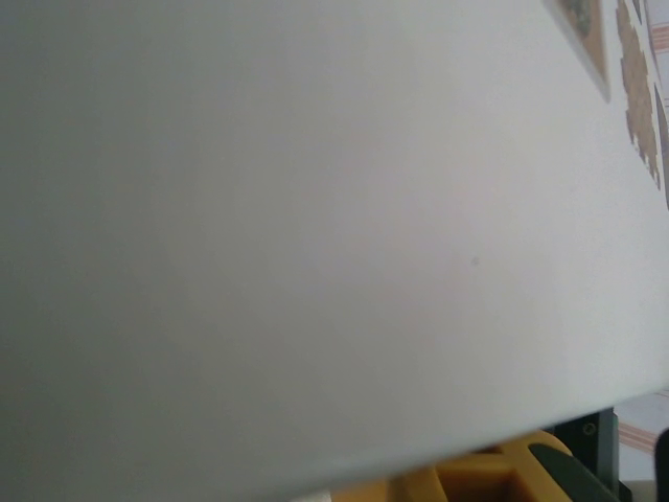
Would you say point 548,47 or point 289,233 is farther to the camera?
point 548,47

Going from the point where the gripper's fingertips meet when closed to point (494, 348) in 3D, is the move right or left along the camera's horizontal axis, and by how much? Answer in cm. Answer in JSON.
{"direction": "right", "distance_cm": 2.0}

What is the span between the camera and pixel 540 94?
61mm

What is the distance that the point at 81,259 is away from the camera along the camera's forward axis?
32mm

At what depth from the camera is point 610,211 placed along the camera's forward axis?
2.79 inches

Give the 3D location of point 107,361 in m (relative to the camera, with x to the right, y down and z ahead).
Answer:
(-0.018, 0.009, 0.032)

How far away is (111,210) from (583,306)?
0.213 ft

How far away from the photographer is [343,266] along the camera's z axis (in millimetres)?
38

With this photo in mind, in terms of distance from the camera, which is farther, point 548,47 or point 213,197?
point 548,47

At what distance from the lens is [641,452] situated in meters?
0.57

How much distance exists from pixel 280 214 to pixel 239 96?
1.0 centimetres

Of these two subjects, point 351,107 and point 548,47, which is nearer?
point 351,107

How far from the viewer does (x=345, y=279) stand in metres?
0.04

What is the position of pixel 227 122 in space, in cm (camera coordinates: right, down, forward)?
(-0.8, -1.0, 3.4)

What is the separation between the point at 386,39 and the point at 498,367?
0.136 feet

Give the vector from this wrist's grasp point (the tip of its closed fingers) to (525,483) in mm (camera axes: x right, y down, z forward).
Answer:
(25, -4, -41)

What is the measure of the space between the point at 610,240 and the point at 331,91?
5.9cm

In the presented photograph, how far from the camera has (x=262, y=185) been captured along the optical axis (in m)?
0.04

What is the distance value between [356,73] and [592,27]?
65mm

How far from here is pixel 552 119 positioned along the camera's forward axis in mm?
62

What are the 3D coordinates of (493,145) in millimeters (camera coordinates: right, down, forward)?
(21, -13, 52)

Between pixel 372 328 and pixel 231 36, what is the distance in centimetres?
2.9

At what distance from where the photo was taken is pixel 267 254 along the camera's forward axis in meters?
0.04

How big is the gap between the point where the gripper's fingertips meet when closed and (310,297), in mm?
64
